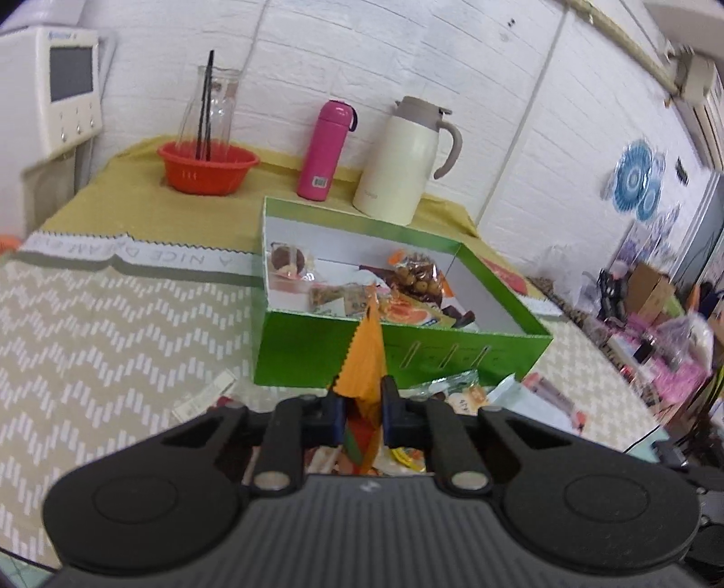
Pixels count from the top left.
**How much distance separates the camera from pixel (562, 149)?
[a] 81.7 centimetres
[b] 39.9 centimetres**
[a]

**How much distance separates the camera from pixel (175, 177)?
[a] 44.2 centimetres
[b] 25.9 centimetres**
[a]

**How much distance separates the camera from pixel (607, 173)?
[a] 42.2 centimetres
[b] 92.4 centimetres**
[b]

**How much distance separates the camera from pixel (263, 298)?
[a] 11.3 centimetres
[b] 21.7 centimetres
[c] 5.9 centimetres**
[b]

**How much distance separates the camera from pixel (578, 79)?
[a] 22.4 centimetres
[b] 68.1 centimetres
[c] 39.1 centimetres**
[b]

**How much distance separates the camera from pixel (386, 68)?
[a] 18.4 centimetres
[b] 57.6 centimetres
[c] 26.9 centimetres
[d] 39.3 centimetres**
[b]

